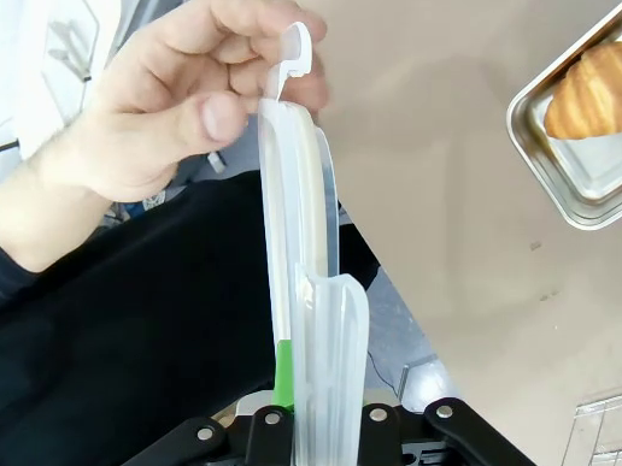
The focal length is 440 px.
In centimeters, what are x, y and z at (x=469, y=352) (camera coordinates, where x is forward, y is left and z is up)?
(49.2, -19.3, -14.3)

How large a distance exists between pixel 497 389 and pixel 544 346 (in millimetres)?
95

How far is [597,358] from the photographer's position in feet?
1.259

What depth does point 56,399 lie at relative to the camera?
1.354 feet

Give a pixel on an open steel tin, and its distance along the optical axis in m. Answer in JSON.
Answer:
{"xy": [586, 176], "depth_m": 0.338}

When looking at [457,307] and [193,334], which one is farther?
[193,334]

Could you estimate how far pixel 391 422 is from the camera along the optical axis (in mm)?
100

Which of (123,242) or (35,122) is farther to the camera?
(35,122)

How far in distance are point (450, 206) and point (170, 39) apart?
0.348 metres

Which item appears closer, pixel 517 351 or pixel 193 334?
pixel 517 351

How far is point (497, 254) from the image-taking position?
1.401ft

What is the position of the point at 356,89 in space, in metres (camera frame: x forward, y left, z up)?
(0.464, -0.051, 0.159)

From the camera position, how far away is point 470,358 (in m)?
0.493

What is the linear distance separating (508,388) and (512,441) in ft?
0.306

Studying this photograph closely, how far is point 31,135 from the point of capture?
1.306 metres

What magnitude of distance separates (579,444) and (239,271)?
51.0 cm

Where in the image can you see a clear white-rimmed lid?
(299,231)

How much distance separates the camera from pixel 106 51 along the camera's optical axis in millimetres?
782

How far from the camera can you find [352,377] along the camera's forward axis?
10.2 cm
